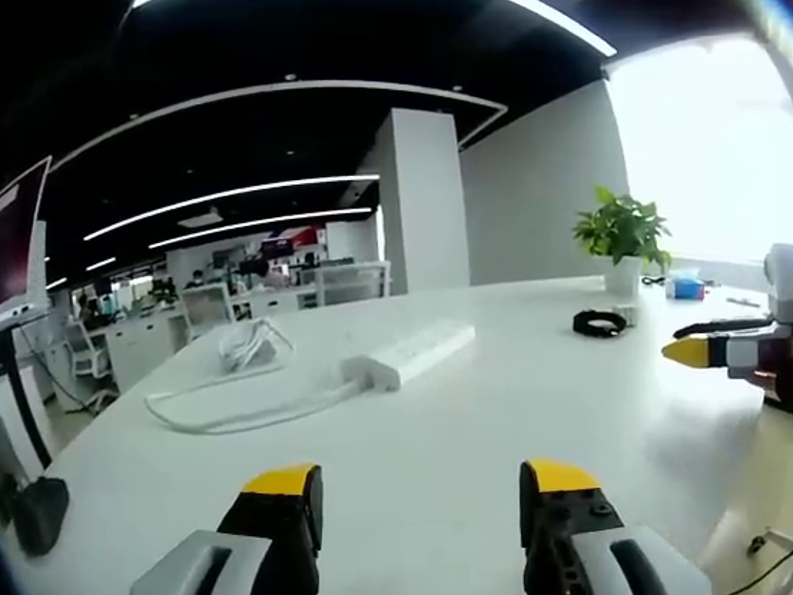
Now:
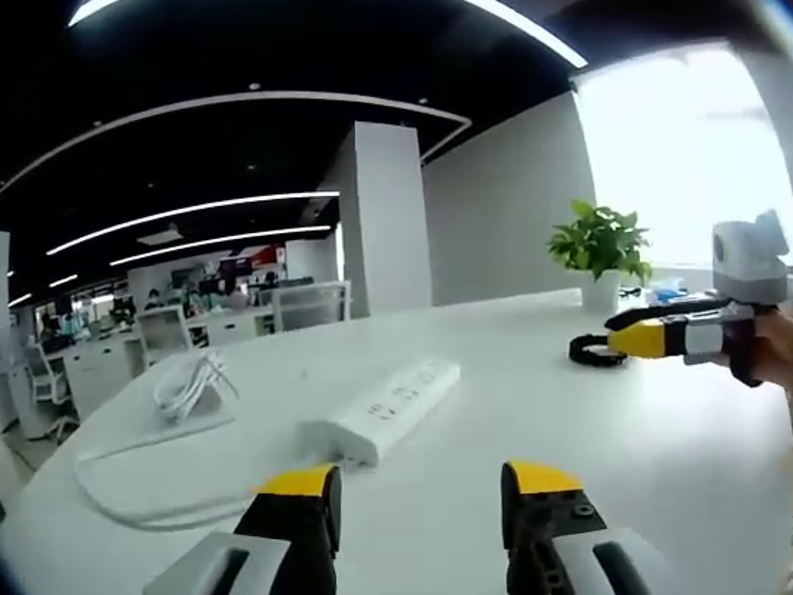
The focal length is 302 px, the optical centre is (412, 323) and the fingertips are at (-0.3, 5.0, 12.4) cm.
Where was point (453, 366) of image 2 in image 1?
[469, 327]
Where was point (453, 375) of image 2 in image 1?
[468, 333]
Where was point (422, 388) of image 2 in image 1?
[443, 336]
